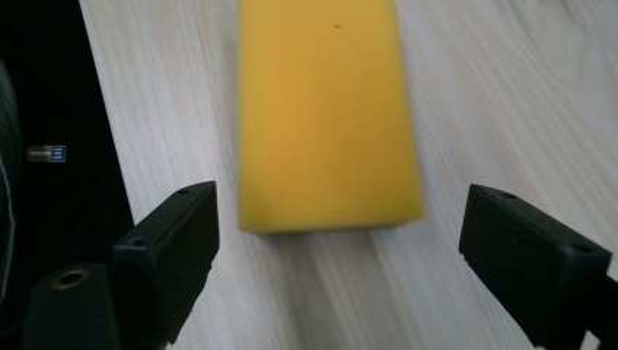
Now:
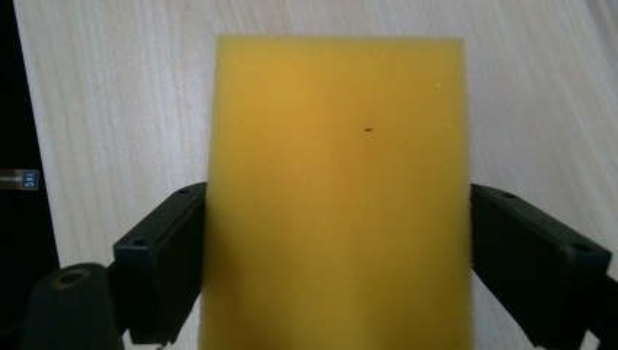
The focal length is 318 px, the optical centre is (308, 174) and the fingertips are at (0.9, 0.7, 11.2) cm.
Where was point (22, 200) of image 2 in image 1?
[51, 171]
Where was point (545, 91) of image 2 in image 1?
[457, 23]
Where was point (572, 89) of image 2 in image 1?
[474, 22]
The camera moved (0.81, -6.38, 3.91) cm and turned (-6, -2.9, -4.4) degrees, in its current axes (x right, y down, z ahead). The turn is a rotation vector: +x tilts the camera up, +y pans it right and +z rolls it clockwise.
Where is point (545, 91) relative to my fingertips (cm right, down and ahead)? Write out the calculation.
In image 1: (457, 23)
Lens distortion: small
Corrected for the turn = (457, 23) rotated by (6, 2.9, 4.4) degrees = (500, -11)
Parallax in y = -11 − 91 = -102 px
Pixels from centre = -11 − 174 = -185 px
Depth = (focal length × move down − pixels from centre × move ahead) / parallax = (318 × (-6.38) − (-185) × 3.91) / (-102) = (-2028.84 − (-723.35)) / (-102) = -1305.49 / (-102) = 12.8 cm
Right of the camera ≈ 9.7 cm
Down from the camera ≈ -3.4 cm
From the fingertips = (right, down, depth) − fingertips = (9.7, -3.4, 12.8) − (0.9, 0.7, 11.2) = (8.8, -4.1, 1.6) cm
Between the fingers? no
